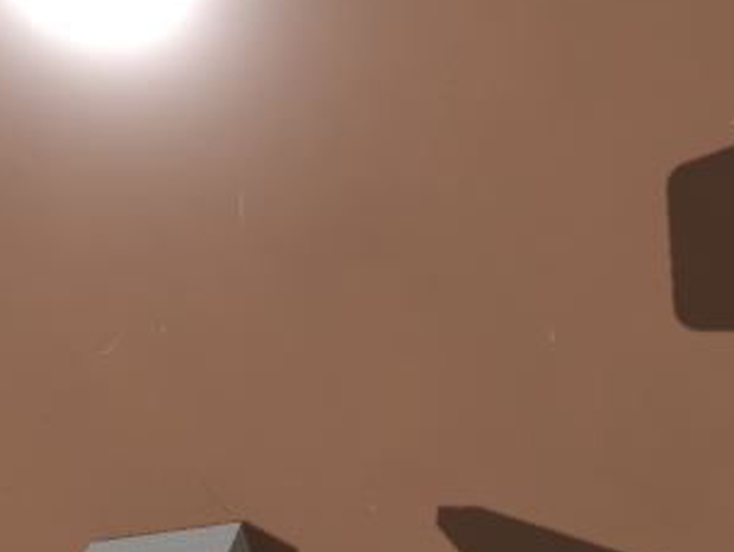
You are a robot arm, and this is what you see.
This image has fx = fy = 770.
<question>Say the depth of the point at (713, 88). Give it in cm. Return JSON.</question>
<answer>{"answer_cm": 15.7}</answer>
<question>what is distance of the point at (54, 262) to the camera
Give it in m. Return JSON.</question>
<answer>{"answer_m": 0.177}</answer>
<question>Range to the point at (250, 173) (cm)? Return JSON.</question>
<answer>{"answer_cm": 16.9}</answer>
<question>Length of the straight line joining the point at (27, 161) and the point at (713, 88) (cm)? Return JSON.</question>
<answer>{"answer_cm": 14.2}</answer>
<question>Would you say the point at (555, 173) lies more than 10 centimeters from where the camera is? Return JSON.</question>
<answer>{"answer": true}</answer>
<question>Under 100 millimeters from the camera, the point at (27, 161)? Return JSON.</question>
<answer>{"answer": false}</answer>
